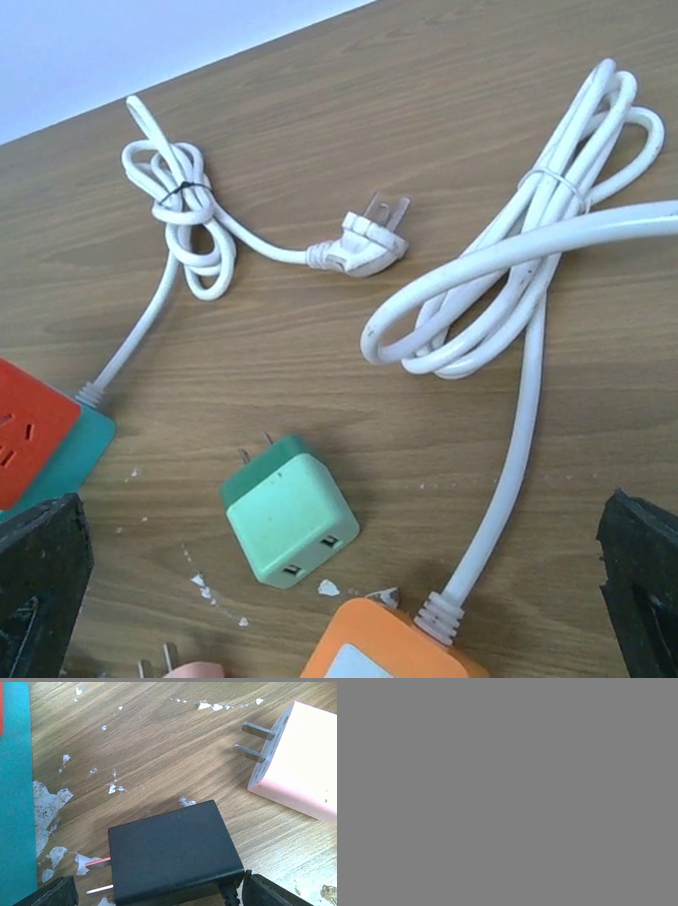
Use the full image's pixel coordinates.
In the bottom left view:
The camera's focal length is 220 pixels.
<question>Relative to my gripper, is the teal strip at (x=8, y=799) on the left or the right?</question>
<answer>left</answer>
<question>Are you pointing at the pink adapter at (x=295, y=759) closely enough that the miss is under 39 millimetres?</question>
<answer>nope</answer>
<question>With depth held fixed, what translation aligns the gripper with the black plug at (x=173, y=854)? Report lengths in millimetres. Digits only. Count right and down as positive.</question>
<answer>(5, -22)</answer>
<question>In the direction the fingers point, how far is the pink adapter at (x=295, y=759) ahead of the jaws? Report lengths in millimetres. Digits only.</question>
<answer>18</answer>
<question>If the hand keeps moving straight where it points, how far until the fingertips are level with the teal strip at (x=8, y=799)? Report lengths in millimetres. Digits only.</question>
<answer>25</answer>
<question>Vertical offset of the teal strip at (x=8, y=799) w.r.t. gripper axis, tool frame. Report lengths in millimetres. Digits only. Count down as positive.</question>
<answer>-33</answer>
